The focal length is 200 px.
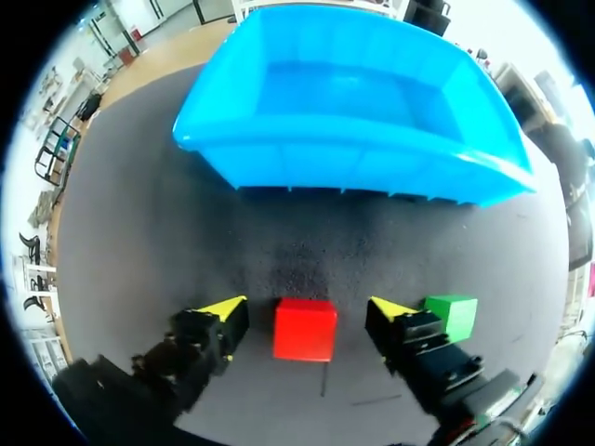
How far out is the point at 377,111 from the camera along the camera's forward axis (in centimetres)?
13.8

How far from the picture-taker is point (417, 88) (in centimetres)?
14.8

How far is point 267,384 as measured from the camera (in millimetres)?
102

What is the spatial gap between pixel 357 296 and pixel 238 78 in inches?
6.33

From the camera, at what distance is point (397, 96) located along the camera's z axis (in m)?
0.143

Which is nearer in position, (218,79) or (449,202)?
(218,79)

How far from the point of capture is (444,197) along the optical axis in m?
0.118

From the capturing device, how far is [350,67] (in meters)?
0.147

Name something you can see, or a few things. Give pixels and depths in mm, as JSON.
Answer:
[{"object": "dark table", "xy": [140, 233], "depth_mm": 118}, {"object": "red cube", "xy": [304, 331], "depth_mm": 87}, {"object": "blue plastic box", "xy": [353, 158], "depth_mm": 81}, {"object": "green cube", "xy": [453, 315], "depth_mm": 85}]

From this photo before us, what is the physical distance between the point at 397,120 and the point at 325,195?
0.319 feet

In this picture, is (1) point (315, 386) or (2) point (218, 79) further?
(1) point (315, 386)

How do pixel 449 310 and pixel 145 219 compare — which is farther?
pixel 145 219

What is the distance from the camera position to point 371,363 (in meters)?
0.106

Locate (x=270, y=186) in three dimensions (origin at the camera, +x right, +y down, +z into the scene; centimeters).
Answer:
(-2.4, -2.8, 12.8)

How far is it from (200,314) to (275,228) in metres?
0.070

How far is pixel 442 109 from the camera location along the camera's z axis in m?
0.144

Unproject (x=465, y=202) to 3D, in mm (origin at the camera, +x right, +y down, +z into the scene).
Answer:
(132, -21, 122)
